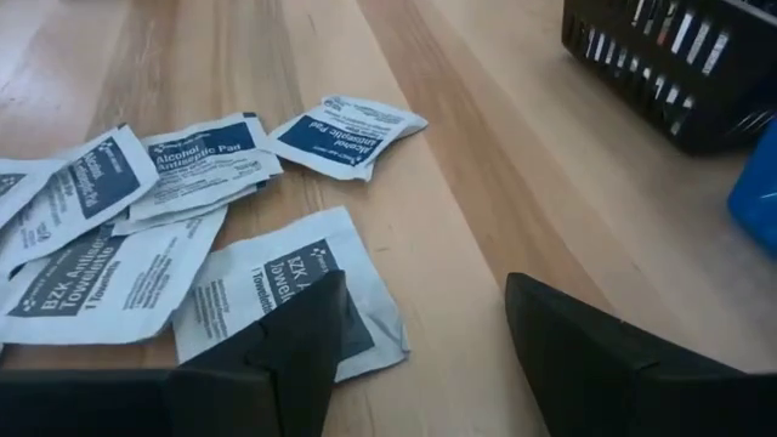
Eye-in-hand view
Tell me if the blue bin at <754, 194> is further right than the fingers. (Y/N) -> Y.
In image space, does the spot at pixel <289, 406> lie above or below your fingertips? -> Below.
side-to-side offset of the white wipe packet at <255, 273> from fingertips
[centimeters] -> Left by 5.0 centimeters.
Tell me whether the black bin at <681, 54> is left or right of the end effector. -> Right.
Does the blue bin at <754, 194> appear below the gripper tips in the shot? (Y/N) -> N.
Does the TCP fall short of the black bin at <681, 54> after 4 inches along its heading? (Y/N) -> N.
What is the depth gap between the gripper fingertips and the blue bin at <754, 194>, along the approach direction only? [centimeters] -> 1.8 centimeters.
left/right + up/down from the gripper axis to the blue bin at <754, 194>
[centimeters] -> Right by 10.0 centimeters, up by 2.1 centimeters.
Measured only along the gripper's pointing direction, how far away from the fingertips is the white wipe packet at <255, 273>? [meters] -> 0.007 meters.
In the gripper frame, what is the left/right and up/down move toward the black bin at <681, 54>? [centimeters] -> Right by 8.7 centimeters, up by 6.2 centimeters.
